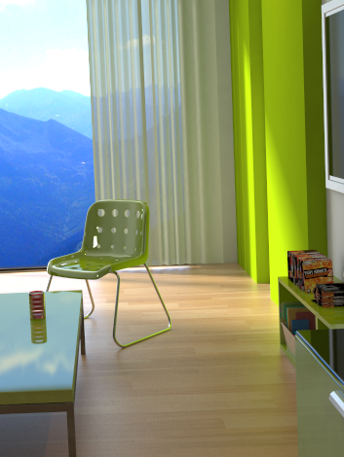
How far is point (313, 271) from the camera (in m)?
4.221
